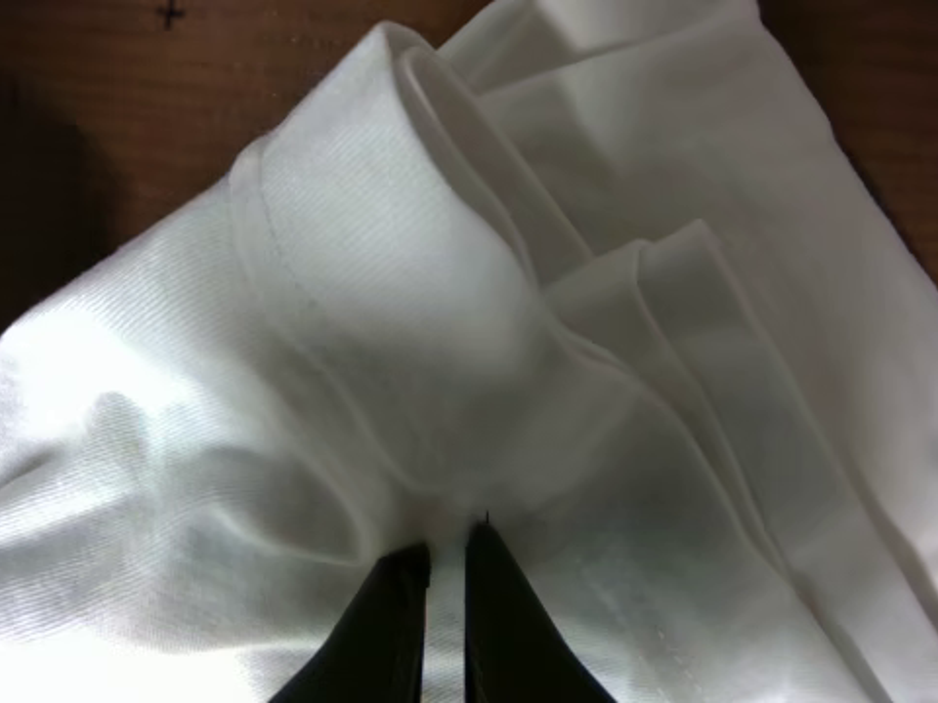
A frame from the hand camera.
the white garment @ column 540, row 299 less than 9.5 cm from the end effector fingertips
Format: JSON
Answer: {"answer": true}
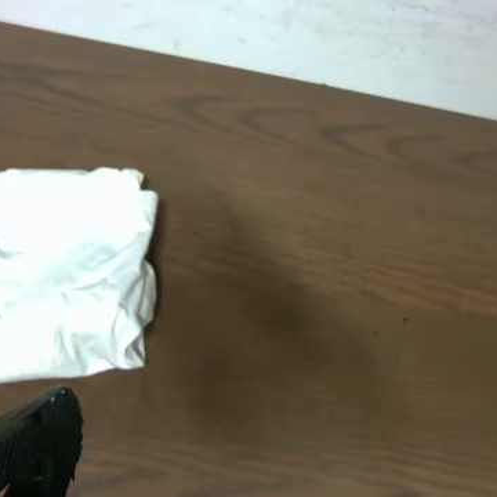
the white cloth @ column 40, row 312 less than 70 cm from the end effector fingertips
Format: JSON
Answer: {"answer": true}
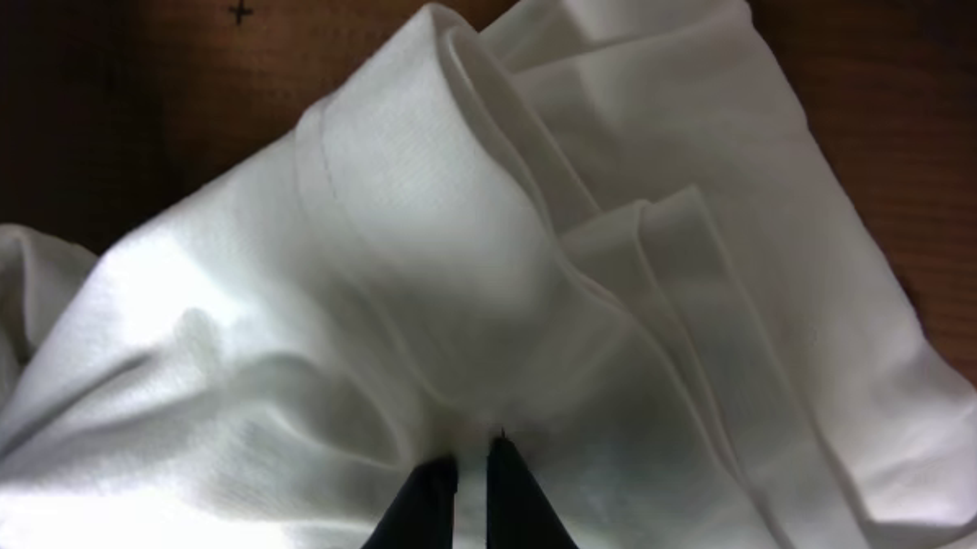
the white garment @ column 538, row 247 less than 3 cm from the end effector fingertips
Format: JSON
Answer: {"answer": false}
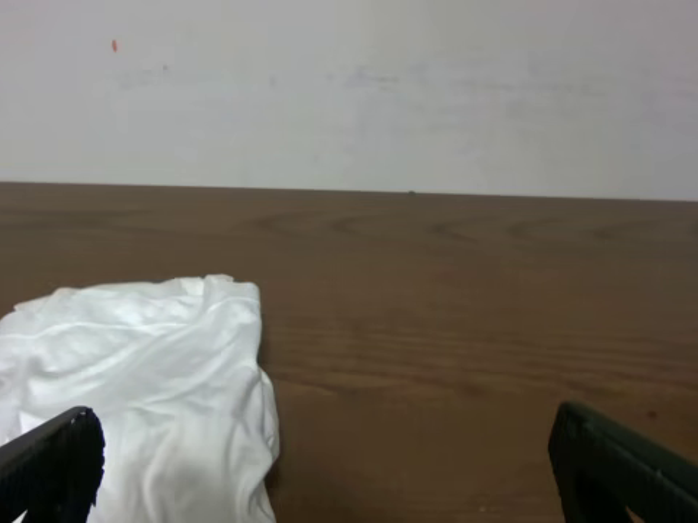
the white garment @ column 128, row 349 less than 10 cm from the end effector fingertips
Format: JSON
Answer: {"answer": false}
